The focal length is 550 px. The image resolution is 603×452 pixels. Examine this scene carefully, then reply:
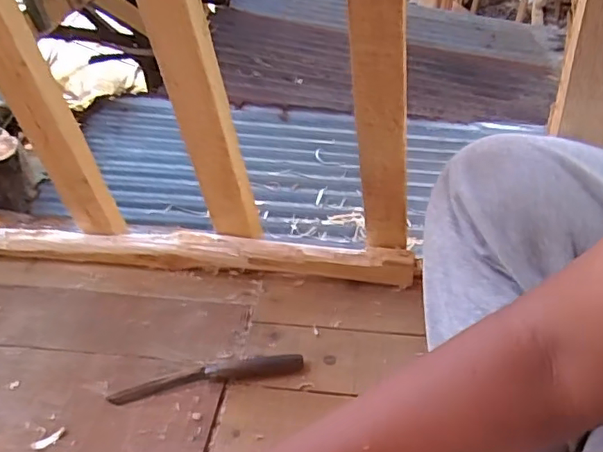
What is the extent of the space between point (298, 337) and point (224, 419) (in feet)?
0.399

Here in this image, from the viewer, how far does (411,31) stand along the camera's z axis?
8.468ft

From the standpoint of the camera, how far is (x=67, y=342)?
0.674 metres

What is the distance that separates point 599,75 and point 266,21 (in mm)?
2277

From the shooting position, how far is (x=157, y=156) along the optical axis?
5.692 feet

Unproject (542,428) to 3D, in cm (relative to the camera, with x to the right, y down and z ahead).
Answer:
(14.9, 12.6, 33.0)

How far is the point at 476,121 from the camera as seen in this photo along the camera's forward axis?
6.378 ft

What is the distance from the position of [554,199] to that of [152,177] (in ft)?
4.533

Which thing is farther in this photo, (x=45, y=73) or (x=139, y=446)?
(x=45, y=73)

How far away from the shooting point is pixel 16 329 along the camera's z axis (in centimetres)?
69.9

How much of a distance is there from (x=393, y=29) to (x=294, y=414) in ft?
1.291

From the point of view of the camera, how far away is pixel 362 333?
2.091 feet

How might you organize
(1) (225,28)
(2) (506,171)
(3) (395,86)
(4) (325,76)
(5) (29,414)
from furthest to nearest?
(1) (225,28) → (4) (325,76) → (5) (29,414) → (3) (395,86) → (2) (506,171)

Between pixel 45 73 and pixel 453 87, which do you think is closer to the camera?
pixel 45 73

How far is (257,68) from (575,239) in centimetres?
181.7

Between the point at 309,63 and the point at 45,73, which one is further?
the point at 309,63

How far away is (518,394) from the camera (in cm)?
32.8

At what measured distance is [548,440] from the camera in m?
0.333

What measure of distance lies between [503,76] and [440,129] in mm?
586

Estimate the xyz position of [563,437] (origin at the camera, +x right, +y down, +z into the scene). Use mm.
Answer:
(163, 132, 331)

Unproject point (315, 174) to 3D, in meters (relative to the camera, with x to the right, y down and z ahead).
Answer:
(0.044, -0.162, 1.713)

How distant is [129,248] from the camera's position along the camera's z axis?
2.408ft

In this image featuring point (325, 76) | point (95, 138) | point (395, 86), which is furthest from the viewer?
point (325, 76)
